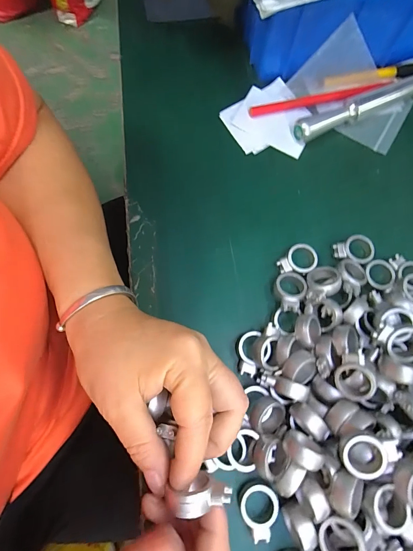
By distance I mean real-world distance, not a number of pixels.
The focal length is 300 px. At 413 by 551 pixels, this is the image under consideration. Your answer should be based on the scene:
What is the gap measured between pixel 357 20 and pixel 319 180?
0.139 metres

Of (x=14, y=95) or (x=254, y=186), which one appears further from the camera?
(x=254, y=186)

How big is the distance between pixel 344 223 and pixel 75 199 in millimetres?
230

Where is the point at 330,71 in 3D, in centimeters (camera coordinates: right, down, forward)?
(12.4, -20.4, 30.5)

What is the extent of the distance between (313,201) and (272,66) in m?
0.143

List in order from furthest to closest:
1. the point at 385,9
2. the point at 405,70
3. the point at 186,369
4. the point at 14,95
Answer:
the point at 405,70 > the point at 385,9 > the point at 14,95 > the point at 186,369

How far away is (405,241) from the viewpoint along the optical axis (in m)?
0.297

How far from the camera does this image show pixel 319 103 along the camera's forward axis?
311 mm

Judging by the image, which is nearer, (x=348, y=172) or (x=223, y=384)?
(x=223, y=384)

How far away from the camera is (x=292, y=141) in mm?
298

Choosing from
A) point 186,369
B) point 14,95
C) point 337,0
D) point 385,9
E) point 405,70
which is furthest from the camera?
point 405,70

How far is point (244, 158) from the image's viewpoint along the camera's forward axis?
302mm

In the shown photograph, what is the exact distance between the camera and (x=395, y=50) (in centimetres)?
30.6

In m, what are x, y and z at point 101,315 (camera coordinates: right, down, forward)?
(-0.062, 0.023, 0.180)

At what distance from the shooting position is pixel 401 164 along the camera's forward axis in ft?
0.996

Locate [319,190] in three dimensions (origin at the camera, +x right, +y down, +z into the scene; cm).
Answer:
(10.8, -8.1, 29.1)

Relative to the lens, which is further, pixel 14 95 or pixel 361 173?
pixel 361 173

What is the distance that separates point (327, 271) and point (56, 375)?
0.836ft

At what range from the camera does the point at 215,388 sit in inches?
7.03

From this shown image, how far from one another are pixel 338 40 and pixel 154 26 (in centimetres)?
20.3

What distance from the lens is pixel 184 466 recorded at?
0.157 m

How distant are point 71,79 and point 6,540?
5.369ft

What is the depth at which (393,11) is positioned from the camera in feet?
0.885
